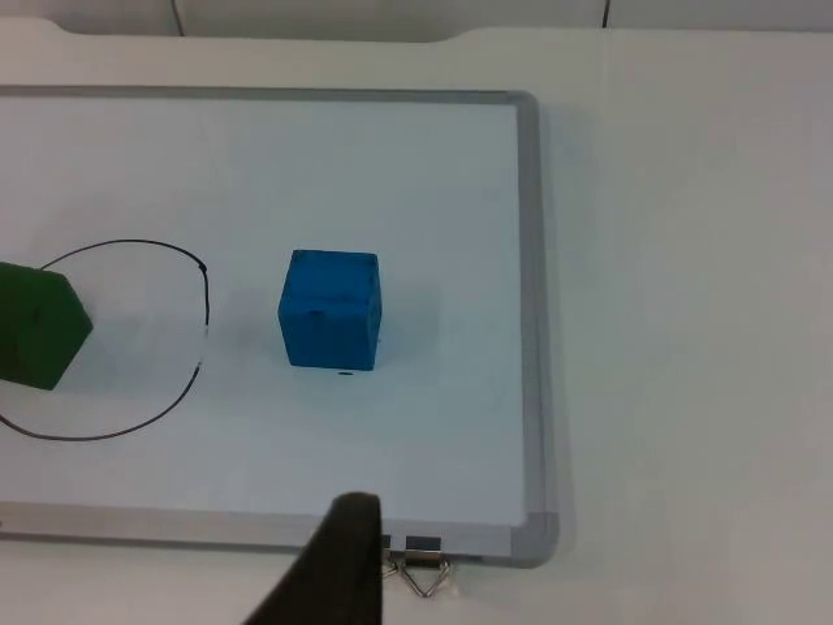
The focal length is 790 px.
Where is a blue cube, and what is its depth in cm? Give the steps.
Position in the image: (331, 300)
Endpoints: (327, 367), (333, 251)
Size in pixels = √((333 - 327)² + (367 - 251)²) = 116 px
Real size ≈ 6.7 cm
Depth = focal length × real size / size in pixels = 790 × 6.7 / 116 = 45.6 cm
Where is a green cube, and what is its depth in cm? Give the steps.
Position in the image: (44, 322)
Endpoints: (46, 271), (46, 388)
Size in pixels = 388 - 271 = 117 px
Real size ≈ 6.6 cm
Depth = focal length × real size / size in pixels = 790 × 6.6 / 117 = 44.6 cm
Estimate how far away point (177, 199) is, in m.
0.565
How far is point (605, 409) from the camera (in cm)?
44.5
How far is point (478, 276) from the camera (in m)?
0.506
